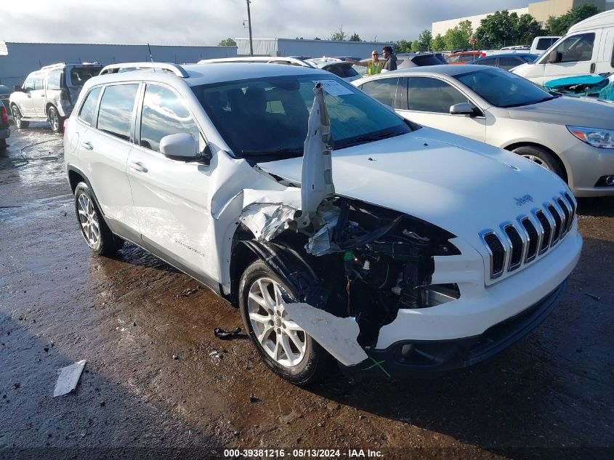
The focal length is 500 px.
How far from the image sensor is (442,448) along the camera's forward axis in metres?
2.56

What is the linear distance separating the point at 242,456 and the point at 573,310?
2638mm

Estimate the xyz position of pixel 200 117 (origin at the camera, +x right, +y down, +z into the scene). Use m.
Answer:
(-0.73, -0.78, 3.48)

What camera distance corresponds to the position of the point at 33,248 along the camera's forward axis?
5.88 meters

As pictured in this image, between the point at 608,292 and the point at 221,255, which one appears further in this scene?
the point at 608,292

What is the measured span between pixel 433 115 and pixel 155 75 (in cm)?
385

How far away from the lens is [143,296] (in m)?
4.48

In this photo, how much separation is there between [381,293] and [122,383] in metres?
1.86

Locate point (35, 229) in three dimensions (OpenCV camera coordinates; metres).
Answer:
(-3.56, -0.01, 6.57)

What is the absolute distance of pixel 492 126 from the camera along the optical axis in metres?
5.99

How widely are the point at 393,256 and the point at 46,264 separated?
430 centimetres

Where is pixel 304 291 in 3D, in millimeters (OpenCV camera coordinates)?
(-15, 319, 2621)

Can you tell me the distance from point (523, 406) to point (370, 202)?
4.70ft

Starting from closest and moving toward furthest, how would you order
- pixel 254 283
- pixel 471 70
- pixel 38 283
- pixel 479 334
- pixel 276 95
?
1. pixel 479 334
2. pixel 254 283
3. pixel 276 95
4. pixel 38 283
5. pixel 471 70

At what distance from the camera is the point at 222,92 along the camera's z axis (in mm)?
3707

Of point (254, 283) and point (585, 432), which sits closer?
point (585, 432)

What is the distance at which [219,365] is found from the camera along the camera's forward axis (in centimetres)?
338

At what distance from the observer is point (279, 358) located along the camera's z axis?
123 inches

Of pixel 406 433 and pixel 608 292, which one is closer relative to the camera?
pixel 406 433

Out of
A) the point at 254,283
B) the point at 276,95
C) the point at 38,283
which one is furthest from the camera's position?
the point at 38,283

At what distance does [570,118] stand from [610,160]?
0.63 metres

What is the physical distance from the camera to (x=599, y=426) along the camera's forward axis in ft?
8.56

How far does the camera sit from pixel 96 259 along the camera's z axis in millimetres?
5441
